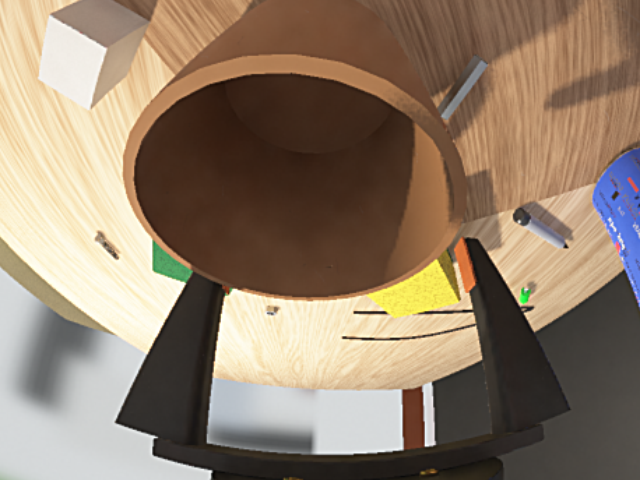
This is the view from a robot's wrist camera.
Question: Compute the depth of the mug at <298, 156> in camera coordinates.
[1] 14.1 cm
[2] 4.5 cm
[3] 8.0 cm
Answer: 1

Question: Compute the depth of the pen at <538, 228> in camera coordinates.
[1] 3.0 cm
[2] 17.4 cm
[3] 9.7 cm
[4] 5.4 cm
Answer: 2

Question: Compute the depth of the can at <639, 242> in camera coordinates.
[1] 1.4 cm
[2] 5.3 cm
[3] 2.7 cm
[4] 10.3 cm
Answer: 4

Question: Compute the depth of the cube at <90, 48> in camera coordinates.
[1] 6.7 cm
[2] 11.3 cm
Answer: 1

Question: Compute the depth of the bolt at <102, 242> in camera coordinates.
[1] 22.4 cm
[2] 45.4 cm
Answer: 1

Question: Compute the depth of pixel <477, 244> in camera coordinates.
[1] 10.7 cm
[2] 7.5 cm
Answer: 1

